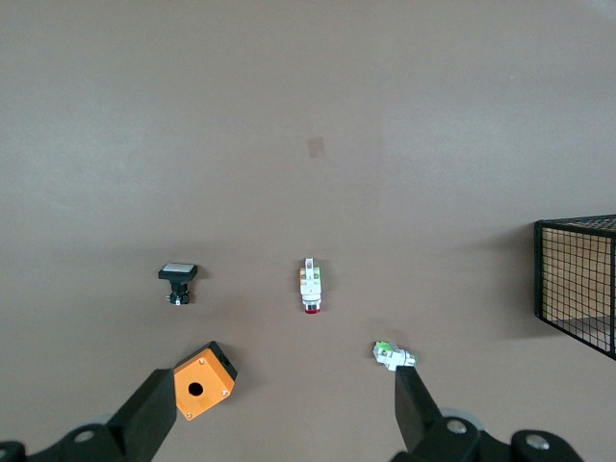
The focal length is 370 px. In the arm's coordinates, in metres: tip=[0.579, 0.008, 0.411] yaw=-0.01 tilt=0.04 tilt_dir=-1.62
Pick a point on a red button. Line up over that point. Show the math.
Red button: at (310, 286)
Where the gripper would land: (305, 240)
Error right in the image ≈ 0.008 m
Error up in the image ≈ -0.064 m
Image right, in the arm's axes = (cos(yaw), sin(yaw)) = (cos(-0.01), sin(-0.01)) = (1.000, -0.010)
Image up, in the arm's axes = (-sin(yaw), cos(yaw)) = (0.010, 1.000)
Move = error right · image right + error up · image up = 0.008 · (1.000, -0.010) + (-0.064) · (0.010, 1.000) = (0.007, -0.064) m
Goal = tip + move = (0.579, 0.008) + (0.007, -0.064) = (0.586, -0.056) m
Length of the move = √(0.007² + (-0.064)²) = 0.064 m
Lined up before moving (within 0.02 m)? 0.064 ≥ 0.02, so no
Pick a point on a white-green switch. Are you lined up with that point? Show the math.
White-green switch: at (395, 357)
Where the gripper would land: (305, 240)
Error right in the image ≈ 0.134 m
Error up in the image ≈ -0.178 m
Image right, in the arm's axes = (cos(yaw), sin(yaw)) = (cos(-0.01), sin(-0.01)) = (1.000, -0.010)
Image up, in the arm's axes = (-sin(yaw), cos(yaw)) = (0.010, 1.000)
Move = error right · image right + error up · image up = 0.134 · (1.000, -0.010) + (-0.178) · (0.010, 1.000) = (0.132, -0.179) m
Goal = tip + move = (0.579, 0.008) + (0.132, -0.179) = (0.711, -0.171) m
Length of the move = √(0.132² + (-0.179)²) = 0.222 m
Lined up (within 0.02 m)? 0.222 ≥ 0.02, so no
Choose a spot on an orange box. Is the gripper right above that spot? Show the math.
Orange box: at (202, 381)
Where the gripper would land: (305, 240)
Error right in the image ≈ -0.152 m
Error up in the image ≈ -0.196 m
Image right, in the arm's axes = (cos(yaw), sin(yaw)) = (cos(-0.01), sin(-0.01)) = (1.000, -0.010)
Image up, in the arm's axes = (-sin(yaw), cos(yaw)) = (0.010, 1.000)
Move = error right · image right + error up · image up = -0.152 · (1.000, -0.010) + (-0.196) · (0.010, 1.000) = (-0.154, -0.194) m
Goal = tip + move = (0.579, 0.008) + (-0.154, -0.194) = (0.425, -0.186) m
Length of the move = √((-0.154)² + (-0.194)²) = 0.248 m
Lined up (within 0.02 m)? 0.248 ≥ 0.02, so no
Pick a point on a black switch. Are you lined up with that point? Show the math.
Black switch: at (178, 282)
Where the gripper would land: (305, 240)
Error right in the image ≈ -0.189 m
Error up in the image ≈ -0.056 m
Image right, in the arm's axes = (cos(yaw), sin(yaw)) = (cos(-0.01), sin(-0.01)) = (1.000, -0.010)
Image up, in the arm's axes = (-sin(yaw), cos(yaw)) = (0.010, 1.000)
Move = error right · image right + error up · image up = -0.189 · (1.000, -0.010) + (-0.056) · (0.010, 1.000) = (-0.190, -0.054) m
Goal = tip + move = (0.579, 0.008) + (-0.190, -0.054) = (0.389, -0.046) m
Length of the move = √((-0.190)² + (-0.054)²) = 0.198 m
Lined up (within 0.02 m)? 0.198 ≥ 0.02, so no
